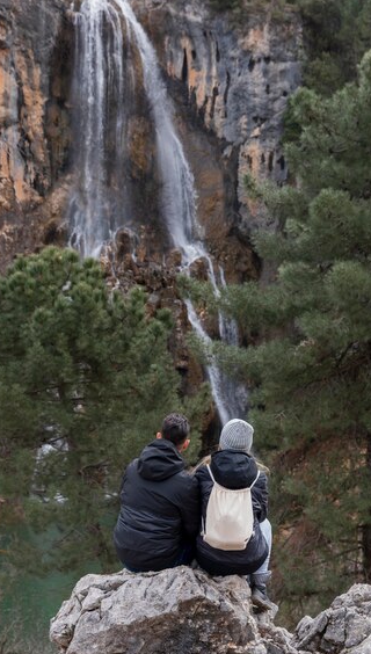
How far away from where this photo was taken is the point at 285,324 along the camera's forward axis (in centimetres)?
929

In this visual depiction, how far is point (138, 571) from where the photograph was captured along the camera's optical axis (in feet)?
13.1

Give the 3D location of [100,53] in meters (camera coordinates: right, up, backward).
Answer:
(-2.63, 8.42, -22.81)

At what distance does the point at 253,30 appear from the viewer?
22927mm

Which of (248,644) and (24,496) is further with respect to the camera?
(24,496)

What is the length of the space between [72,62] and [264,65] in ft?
19.4

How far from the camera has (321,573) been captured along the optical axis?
29.5ft

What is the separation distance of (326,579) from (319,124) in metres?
5.38

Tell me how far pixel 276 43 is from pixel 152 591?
21787mm

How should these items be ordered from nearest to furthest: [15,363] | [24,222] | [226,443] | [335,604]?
[226,443], [335,604], [15,363], [24,222]

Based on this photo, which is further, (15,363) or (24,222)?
(24,222)

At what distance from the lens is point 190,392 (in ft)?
67.4

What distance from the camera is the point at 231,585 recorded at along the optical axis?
12.7 ft

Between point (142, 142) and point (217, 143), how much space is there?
2.36m

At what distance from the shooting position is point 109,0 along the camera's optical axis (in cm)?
2362

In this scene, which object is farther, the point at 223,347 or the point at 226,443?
the point at 223,347

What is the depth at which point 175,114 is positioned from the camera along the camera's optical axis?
23463mm

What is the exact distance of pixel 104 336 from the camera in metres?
9.04

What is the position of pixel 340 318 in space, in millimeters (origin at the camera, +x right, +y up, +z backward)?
(1734, 98, -8295)

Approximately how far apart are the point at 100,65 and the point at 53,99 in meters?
1.84

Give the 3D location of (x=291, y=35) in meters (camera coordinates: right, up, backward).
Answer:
(3.31, 9.09, -22.99)

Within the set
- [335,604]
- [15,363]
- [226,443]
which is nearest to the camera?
[226,443]

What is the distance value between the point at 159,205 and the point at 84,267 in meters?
13.9
